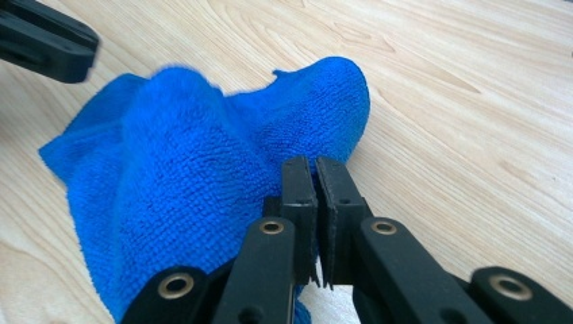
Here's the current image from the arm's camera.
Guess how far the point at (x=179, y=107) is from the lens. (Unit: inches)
It's about 3.9 inches away.
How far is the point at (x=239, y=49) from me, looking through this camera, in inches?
9.6 inches or so.
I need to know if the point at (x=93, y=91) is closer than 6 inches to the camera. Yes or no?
no
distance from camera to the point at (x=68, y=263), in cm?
14.5 centimetres.
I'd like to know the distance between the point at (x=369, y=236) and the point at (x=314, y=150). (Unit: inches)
Close to 2.5 inches.
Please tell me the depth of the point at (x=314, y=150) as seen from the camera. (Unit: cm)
Roughly 12.5 centimetres.
